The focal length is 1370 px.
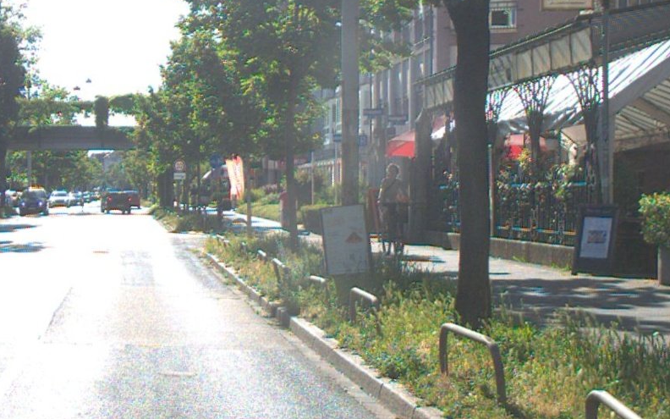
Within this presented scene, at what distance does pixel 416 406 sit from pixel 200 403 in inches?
66.1

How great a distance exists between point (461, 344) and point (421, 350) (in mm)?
451

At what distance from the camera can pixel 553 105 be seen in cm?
2513

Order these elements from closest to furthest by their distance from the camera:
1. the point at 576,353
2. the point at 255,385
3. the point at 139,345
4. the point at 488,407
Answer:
the point at 488,407 < the point at 576,353 < the point at 255,385 < the point at 139,345

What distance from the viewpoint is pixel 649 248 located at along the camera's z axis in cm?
2136

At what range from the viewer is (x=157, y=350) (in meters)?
13.9

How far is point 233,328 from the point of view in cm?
1643

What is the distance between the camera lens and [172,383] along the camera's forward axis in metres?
11.5

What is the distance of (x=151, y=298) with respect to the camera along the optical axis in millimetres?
20647

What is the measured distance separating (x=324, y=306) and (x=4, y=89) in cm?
5710

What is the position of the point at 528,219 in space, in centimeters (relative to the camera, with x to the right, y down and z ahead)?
(341, 17, 2509)

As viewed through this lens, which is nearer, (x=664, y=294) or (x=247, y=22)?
(x=664, y=294)

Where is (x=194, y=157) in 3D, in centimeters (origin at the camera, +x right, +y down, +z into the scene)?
(-645, -229, 6274)

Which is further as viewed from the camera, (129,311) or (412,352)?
(129,311)

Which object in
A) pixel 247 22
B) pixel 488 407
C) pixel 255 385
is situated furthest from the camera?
pixel 247 22

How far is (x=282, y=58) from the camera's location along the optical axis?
24566mm

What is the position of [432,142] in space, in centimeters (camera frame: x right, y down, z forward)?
(226, -150, 3261)

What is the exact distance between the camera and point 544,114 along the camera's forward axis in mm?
24518

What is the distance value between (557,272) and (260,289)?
4748 mm

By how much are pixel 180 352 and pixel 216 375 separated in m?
1.75

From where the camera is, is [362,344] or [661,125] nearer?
[362,344]

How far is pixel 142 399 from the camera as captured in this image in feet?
33.8

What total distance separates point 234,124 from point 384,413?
22614 mm
